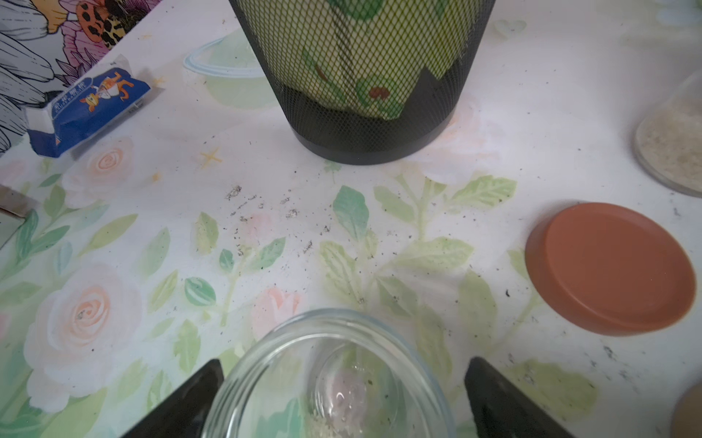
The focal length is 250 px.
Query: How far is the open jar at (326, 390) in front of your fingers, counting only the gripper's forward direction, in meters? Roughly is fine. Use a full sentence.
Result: Looking down the gripper's axis, the fingertips are behind the open jar at (326, 390) by 0.04m.
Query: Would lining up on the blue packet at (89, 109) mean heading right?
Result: no
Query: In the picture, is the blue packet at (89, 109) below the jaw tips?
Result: No.
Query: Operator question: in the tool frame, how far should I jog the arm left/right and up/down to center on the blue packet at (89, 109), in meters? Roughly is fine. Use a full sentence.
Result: The in-plane displacement from the gripper axis to the blue packet at (89, 109) amounts to 0.31m to the left and 0.08m up.
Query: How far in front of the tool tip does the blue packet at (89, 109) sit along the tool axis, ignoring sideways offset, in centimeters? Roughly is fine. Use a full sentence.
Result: The remaining forward travel before the fingers are even with the blue packet at (89, 109) is 26cm.
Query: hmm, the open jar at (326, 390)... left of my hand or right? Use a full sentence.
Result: Horizontally, the open jar at (326, 390) is offset from the gripper to the left.
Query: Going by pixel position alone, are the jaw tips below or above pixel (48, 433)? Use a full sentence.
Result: The jaw tips appear above pixel (48, 433) in the image.
